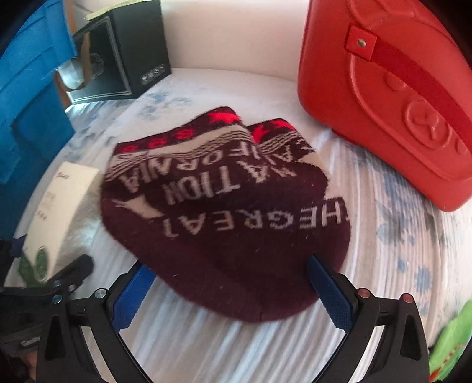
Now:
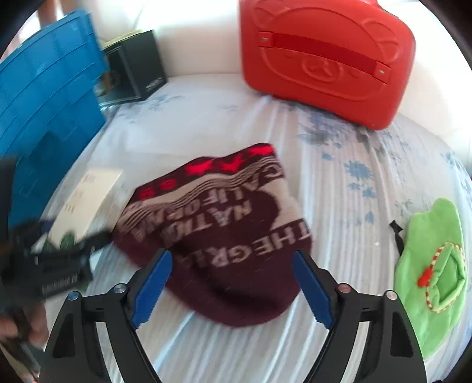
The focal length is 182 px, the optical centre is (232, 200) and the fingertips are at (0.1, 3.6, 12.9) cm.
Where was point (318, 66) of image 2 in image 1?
[425, 120]
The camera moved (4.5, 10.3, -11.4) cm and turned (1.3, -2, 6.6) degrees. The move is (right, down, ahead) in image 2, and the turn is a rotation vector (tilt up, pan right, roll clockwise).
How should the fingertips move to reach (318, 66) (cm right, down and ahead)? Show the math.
In image 1: (425, 120)
Lens distortion: too large to triangulate
Depth by eye ≈ 18.7 cm
Right of the camera ≈ 12.4 cm
Down from the camera ≈ -19.4 cm
From the fingertips = (right, down, depth) - fingertips = (12.4, -19.4, 18.7) - (0.1, 3.6, 12.9) = (12.3, -23.0, 5.8) cm
Between the fingers? no
